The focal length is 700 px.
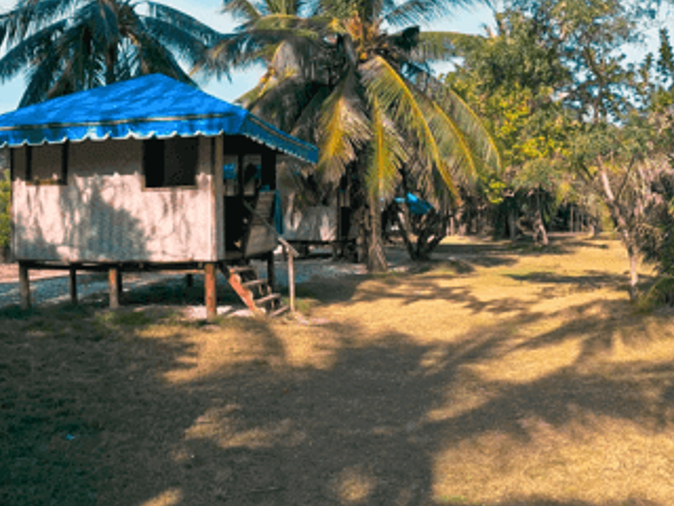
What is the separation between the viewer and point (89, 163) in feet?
38.4

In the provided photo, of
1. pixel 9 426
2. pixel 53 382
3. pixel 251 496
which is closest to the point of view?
pixel 251 496

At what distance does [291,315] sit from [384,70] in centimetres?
673

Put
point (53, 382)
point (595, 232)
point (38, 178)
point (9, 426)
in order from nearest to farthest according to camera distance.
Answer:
point (9, 426) < point (53, 382) < point (38, 178) < point (595, 232)

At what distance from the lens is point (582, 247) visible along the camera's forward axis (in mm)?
30399

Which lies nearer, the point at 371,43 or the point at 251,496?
the point at 251,496

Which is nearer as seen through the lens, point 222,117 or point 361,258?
point 222,117

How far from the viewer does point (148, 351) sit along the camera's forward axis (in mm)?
9094

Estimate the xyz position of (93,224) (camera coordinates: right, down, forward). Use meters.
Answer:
(-3.66, -0.45, 11.69)

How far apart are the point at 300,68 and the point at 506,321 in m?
9.20

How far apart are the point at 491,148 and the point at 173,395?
11185 millimetres

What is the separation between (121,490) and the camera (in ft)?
16.4

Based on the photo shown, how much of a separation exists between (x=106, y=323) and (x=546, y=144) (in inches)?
522

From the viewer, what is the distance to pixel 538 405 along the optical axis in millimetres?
6355

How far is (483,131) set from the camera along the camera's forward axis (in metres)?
16.4

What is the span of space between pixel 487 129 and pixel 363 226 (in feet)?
14.7

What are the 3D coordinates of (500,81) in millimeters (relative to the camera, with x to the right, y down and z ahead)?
(5584, -5896, 23348)

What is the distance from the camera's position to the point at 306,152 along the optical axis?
42.6 ft

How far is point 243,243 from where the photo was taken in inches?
478

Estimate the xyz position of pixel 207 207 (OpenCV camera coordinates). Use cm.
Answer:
(-189, -69, 1115)

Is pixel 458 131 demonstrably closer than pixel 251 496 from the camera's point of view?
No

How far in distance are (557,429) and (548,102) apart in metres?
16.7

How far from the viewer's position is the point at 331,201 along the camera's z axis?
23.1m
